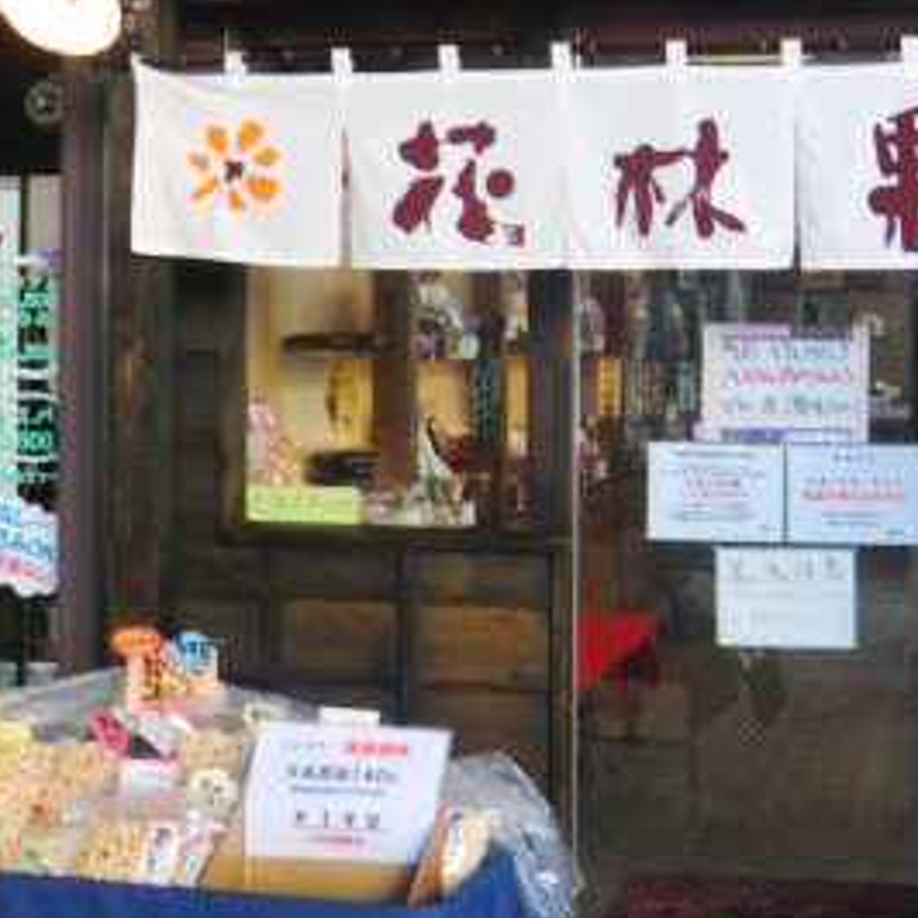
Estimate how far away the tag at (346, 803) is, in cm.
277.0
